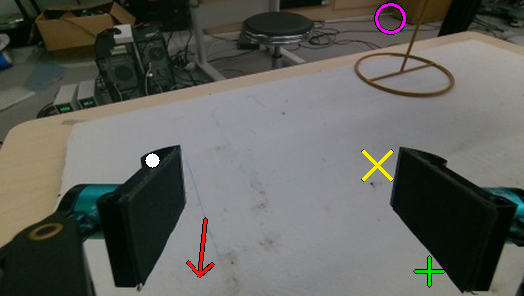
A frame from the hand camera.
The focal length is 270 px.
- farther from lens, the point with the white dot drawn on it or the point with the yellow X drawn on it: the point with the yellow X drawn on it
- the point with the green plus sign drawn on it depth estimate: 21 centimetres
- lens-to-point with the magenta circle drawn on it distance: 275 centimetres
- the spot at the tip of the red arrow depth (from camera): 21 centimetres
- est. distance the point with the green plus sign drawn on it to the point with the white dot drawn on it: 23 centimetres
